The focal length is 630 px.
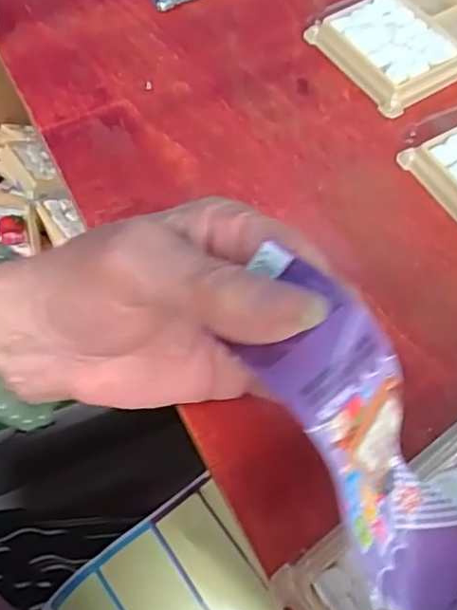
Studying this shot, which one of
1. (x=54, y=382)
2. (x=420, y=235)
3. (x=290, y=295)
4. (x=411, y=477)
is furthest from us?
(x=420, y=235)

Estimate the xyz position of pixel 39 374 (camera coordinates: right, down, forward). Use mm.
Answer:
(-68, 25, 227)

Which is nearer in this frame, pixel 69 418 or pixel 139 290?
pixel 139 290

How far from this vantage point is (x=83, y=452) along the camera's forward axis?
0.62 metres

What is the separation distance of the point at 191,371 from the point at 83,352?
0.142ft

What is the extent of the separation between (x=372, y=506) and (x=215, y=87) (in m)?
0.25

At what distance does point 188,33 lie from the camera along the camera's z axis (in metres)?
0.38

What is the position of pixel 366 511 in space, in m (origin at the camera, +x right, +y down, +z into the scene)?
(0.041, 0.061, 0.186)

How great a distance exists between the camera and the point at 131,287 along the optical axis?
181 millimetres

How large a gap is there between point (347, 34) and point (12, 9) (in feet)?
0.67

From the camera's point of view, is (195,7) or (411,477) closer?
(411,477)

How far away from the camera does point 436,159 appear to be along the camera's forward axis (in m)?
0.33

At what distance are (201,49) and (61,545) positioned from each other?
316mm

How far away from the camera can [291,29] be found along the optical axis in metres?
0.38

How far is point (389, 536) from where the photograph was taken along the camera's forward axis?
0.20 m

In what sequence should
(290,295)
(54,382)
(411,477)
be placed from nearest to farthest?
(290,295), (411,477), (54,382)

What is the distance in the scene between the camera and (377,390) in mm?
179

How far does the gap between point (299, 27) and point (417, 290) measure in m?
0.19

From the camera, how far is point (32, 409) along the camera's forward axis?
0.25m

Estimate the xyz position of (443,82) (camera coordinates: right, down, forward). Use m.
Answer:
(0.126, -0.131, 0.362)

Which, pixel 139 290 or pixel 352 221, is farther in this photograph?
pixel 352 221

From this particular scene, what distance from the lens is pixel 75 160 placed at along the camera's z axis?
0.33m
